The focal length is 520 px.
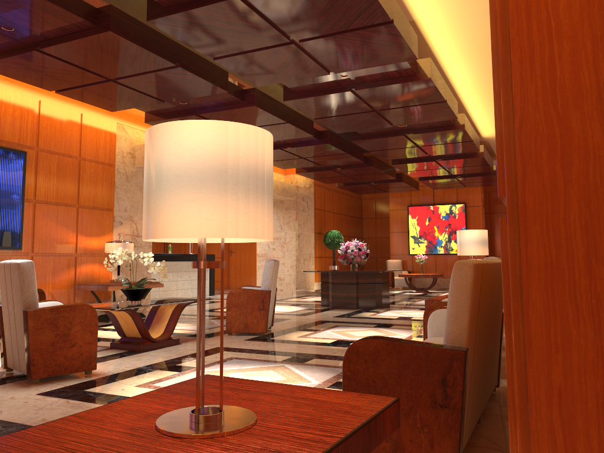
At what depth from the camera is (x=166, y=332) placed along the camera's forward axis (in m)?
5.92

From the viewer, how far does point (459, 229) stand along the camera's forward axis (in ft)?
58.1

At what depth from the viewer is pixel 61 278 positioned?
825 centimetres

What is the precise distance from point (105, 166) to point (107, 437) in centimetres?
863

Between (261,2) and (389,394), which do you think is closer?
(389,394)

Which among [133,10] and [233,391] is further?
[133,10]

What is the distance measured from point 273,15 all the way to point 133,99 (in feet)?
11.1

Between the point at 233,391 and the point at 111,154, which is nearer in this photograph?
the point at 233,391

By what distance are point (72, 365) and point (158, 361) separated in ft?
2.89

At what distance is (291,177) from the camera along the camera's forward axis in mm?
15404

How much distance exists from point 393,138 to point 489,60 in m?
2.31

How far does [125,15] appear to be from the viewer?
218 inches

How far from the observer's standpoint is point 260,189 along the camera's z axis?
1291 mm

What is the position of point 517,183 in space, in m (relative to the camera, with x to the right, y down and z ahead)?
(0.49, -0.05, 1.20)

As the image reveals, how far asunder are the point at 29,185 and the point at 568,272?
8163 millimetres

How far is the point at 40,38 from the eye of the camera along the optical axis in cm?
570

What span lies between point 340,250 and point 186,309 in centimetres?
331

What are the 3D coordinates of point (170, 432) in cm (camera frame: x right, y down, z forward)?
(-30, 53, 121)

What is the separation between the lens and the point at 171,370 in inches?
179

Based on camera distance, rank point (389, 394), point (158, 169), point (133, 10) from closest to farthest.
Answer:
point (158, 169) < point (389, 394) < point (133, 10)

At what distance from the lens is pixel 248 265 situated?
58.1 ft

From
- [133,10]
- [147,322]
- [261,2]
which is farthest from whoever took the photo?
[133,10]

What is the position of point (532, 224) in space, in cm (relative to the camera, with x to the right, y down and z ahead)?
(52, 4, 118)
